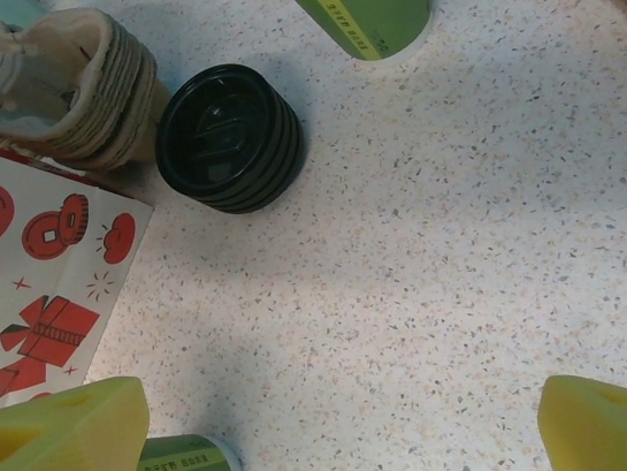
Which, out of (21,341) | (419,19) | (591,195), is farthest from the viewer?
(21,341)

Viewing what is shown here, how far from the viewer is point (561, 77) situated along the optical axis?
0.794 ft

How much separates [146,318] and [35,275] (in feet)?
0.268

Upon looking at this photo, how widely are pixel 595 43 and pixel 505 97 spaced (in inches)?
2.10

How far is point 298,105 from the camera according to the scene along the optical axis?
0.327 m

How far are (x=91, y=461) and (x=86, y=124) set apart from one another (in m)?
0.281

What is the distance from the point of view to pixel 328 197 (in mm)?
299

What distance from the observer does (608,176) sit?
22.1 cm

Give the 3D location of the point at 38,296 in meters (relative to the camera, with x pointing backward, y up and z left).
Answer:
(-0.319, -0.042, 0.190)

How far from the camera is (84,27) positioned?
0.325 meters

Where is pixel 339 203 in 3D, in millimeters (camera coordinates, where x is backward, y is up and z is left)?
(-293, 21, -17)

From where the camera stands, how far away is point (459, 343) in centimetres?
23.9

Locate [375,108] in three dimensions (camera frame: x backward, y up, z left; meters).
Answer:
(-0.295, 0.084, -0.041)

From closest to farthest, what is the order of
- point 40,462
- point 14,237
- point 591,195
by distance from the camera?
point 40,462 < point 591,195 < point 14,237

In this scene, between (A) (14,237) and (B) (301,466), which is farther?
(A) (14,237)

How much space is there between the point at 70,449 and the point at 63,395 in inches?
0.60

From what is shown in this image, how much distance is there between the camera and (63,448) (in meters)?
0.069

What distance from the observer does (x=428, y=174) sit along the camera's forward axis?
268 mm

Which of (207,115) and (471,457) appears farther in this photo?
(207,115)

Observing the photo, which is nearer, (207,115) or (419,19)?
(419,19)

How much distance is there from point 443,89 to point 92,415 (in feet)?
0.855

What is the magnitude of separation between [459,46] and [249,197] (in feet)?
0.533

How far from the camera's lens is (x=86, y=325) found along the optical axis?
0.359 metres
